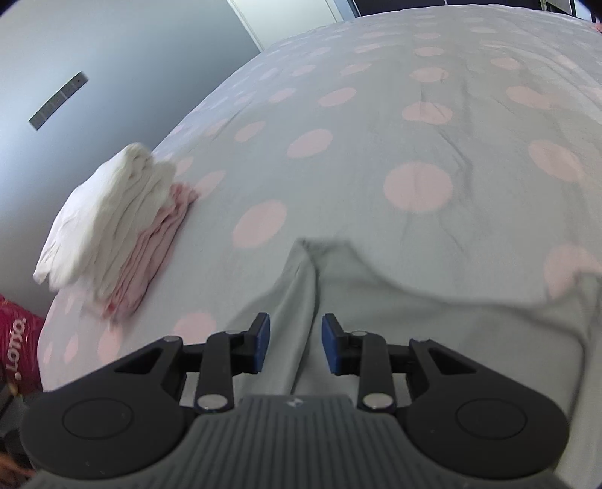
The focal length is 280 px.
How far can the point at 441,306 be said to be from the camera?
0.631 feet

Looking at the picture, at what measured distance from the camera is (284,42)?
1.12 m

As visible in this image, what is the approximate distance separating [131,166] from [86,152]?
1431 mm

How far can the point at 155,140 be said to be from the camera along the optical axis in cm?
158.6

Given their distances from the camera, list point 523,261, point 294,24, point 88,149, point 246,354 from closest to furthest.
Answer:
point 246,354, point 523,261, point 88,149, point 294,24

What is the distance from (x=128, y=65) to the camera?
127.0 centimetres

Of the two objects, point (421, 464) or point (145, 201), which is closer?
point (421, 464)

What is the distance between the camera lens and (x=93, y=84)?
1134 mm

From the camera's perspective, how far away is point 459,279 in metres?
0.20

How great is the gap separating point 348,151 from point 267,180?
0.12 meters

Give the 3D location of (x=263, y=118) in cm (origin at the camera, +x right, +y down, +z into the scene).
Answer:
(-6.7, -28.5, 54.3)

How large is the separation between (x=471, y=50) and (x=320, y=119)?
39.9cm

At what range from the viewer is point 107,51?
1115mm

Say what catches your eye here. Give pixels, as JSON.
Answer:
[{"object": "garment", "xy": [414, 331]}, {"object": "red bag", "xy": [15, 331]}]

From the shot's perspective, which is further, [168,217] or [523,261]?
[168,217]

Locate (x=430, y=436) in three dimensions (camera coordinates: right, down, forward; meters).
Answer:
(0.027, 0.037, 0.044)

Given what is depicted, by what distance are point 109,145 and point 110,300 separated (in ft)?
5.00

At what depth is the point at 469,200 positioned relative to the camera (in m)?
0.23
